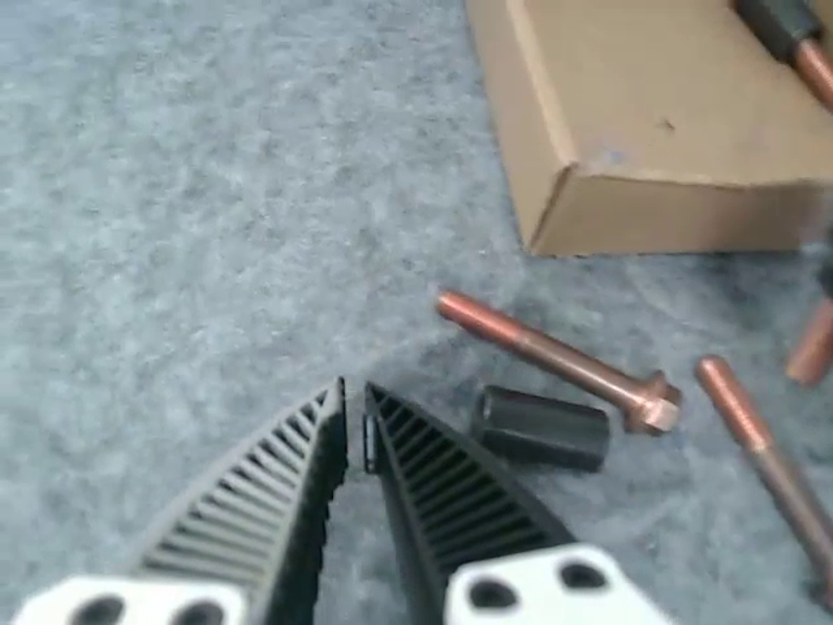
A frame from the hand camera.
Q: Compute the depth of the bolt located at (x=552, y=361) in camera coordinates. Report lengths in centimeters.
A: 16.2
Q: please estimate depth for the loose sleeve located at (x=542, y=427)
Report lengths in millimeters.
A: 146
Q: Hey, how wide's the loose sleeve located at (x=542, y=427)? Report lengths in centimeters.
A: 1.7
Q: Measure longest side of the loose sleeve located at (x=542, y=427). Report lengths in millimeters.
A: 34
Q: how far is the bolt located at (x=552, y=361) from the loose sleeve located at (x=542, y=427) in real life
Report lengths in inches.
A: 0.9
